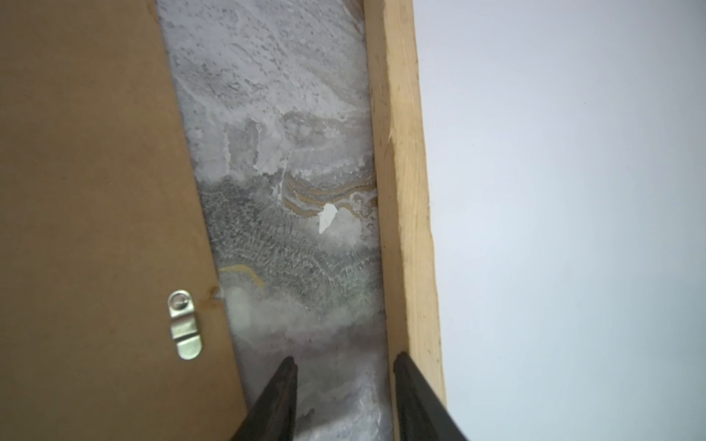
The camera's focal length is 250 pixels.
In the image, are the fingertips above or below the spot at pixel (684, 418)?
Above.

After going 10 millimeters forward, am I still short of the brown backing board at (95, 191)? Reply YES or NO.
YES.

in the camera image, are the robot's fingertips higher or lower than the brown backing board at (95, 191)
Lower.

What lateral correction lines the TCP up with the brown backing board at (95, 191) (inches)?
3.5 inches to the left.

